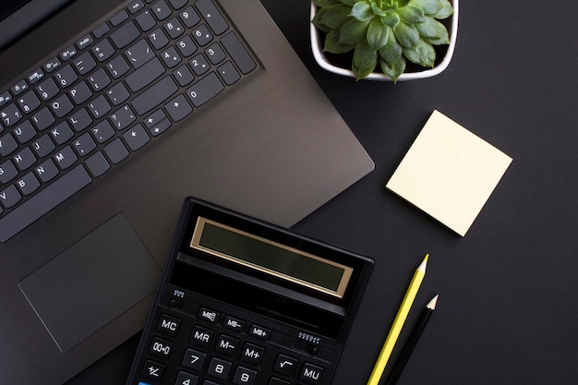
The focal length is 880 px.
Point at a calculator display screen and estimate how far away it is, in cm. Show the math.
Location: (271, 258)
Endpoints: (194, 232), (347, 282)
Span in pixels = √((347 - 194)² + (282 - 232)²) = 161 px
True span ≈ 12.8 cm
Distance = focal length · true span / span in pixels = 880 · 12.8 / 161 = 70.0 cm
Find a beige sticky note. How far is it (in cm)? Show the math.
Location: (449, 173)
Endpoints: (409, 149), (488, 196)
Span in pixels = √((488 - 409)² + (196 - 149)²) = 92 px
True span ≈ 7.7 cm
Distance = focal length · true span / span in pixels = 880 · 7.7 / 92 = 73.7 cm
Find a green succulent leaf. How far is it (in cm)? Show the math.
Location: (364, 59)
Endpoints: (362, 78), (366, 40)
Span in pixels = √((366 - 362)² + (78 - 40)²) = 38 px
True span ≈ 2.8 cm
Distance = focal length · true span / span in pixels = 880 · 2.8 / 38 = 64.8 cm
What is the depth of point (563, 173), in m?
0.75
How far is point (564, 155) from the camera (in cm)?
75.0
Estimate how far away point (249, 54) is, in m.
0.70
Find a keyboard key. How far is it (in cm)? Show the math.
Location: (154, 95)
Endpoints: (135, 110), (174, 81)
Span in pixels = √((174 - 135)² + (110 - 81)²) = 49 px
True span ≈ 3.8 cm
Distance = focal length · true span / span in pixels = 880 · 3.8 / 49 = 68.2 cm
